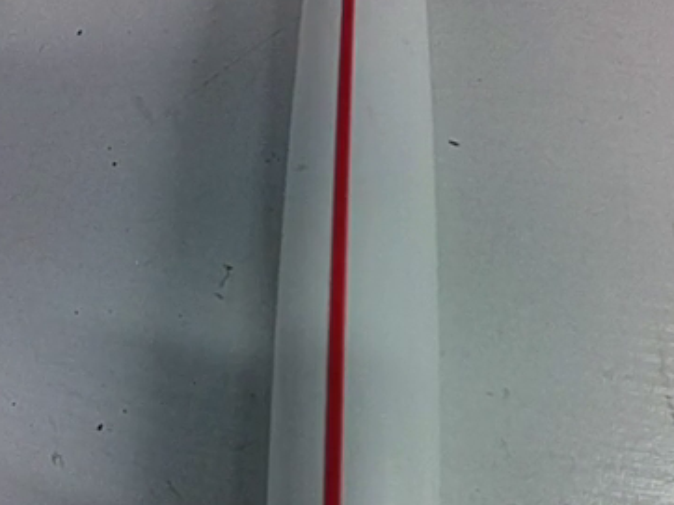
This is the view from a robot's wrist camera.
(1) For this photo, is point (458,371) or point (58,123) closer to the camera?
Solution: point (458,371)
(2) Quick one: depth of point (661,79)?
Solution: 0.118 m
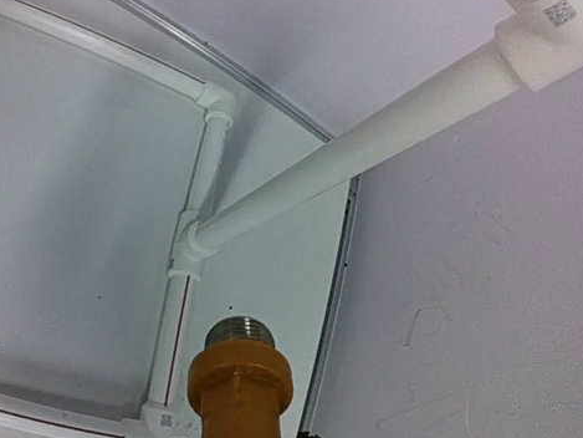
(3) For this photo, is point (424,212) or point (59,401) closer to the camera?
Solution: point (59,401)
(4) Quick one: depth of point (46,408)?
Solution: 0.292 m
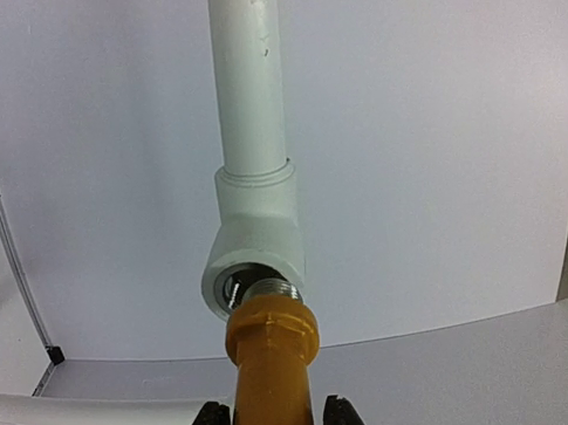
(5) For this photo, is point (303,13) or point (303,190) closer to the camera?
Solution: point (303,13)
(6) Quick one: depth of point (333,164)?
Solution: 0.531 m
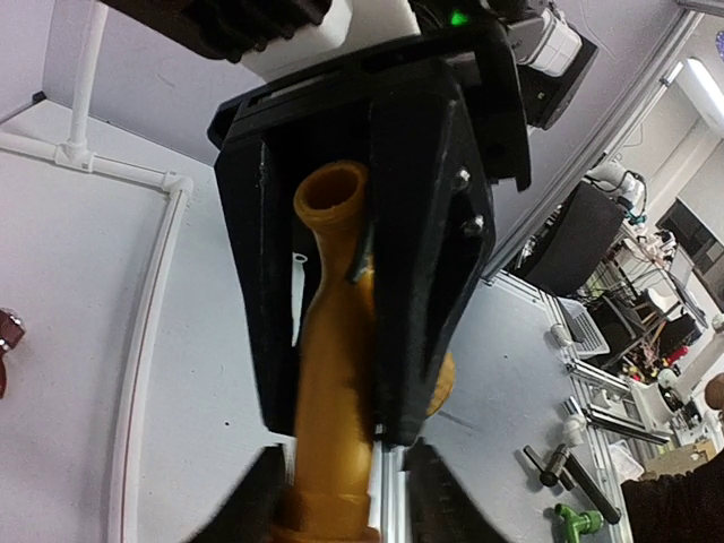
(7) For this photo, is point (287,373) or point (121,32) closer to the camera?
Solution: point (287,373)
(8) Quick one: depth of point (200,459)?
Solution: 0.323 m
